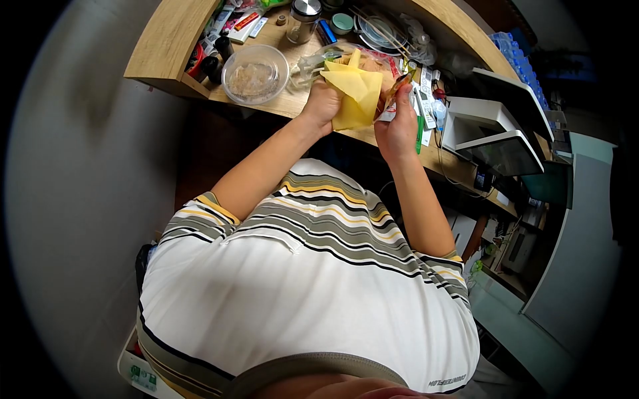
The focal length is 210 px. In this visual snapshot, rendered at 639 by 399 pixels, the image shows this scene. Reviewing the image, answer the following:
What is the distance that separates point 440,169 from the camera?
688 millimetres

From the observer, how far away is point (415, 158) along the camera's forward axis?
0.29 meters

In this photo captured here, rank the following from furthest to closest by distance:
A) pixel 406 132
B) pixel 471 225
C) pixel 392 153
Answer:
pixel 471 225
pixel 392 153
pixel 406 132

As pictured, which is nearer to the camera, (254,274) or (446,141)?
(254,274)

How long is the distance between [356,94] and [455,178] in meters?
0.70

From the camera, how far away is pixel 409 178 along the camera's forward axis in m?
0.31

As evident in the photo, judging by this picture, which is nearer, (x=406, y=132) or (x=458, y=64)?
(x=406, y=132)

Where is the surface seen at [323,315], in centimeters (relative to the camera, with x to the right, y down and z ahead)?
(0.7, 10.3, 15.2)

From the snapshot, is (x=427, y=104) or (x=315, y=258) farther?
(x=427, y=104)

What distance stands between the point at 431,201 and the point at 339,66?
0.27 metres

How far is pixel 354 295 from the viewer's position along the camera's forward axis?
176 millimetres

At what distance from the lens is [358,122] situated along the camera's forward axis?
0.29m

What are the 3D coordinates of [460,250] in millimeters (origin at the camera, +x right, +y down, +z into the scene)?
(1112, 430, 1234)

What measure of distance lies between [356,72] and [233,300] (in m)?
0.33

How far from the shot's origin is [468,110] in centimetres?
49.9

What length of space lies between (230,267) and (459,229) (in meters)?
1.70

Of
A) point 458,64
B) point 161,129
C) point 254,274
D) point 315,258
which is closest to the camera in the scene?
point 254,274

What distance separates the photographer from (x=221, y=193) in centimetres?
32.6

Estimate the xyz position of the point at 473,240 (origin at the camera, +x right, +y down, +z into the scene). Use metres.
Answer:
(1.234, 0.363, 1.217)

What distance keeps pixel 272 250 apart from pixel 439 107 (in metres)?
0.72

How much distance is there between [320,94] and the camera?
0.29 m

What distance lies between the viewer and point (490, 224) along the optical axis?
3.671ft

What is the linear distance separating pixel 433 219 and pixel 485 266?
5.569 feet
